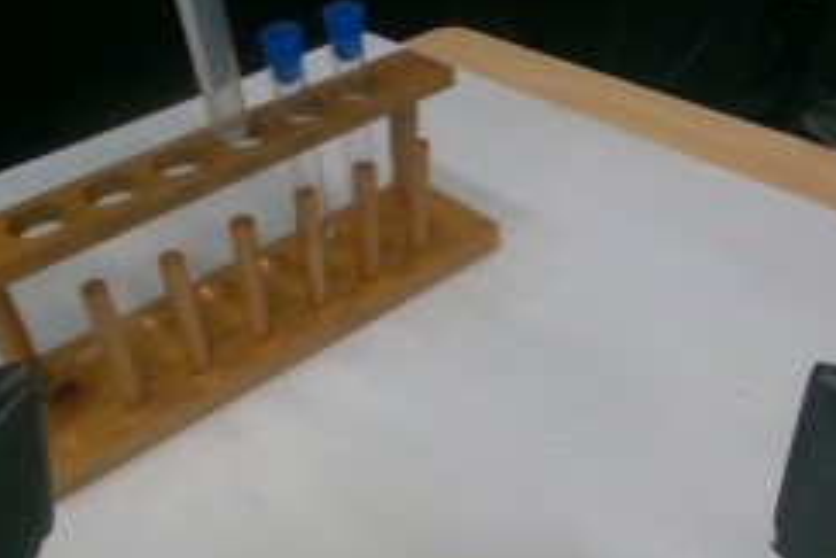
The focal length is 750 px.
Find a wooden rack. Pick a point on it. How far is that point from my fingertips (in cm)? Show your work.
Where the fingertips would meet: at (395, 390), depth ≈ 11.2 cm
Wooden rack: at (166, 359), depth ≈ 31.6 cm
Ahead = object depth - fingertip depth = 31.6 - 11.2 = 20.4 cm
Right of the fingertips ≈ -8.0 cm
Down from the fingertips ≈ -0.1 cm
Straight-line distance = √(ahead² + right² + down²) = √(20.4² + (-8.0)² + (-0.1)²) = 21.9 cm
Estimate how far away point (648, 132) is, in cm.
49.4
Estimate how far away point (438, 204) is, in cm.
38.6
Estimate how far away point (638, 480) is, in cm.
27.0
